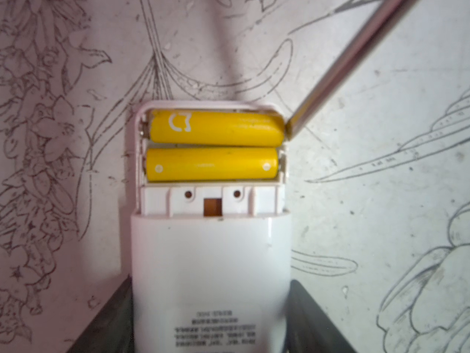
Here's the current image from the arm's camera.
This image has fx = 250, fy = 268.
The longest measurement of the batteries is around 43 mm.
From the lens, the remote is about 78 mm away.
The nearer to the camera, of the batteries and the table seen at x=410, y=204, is the batteries.
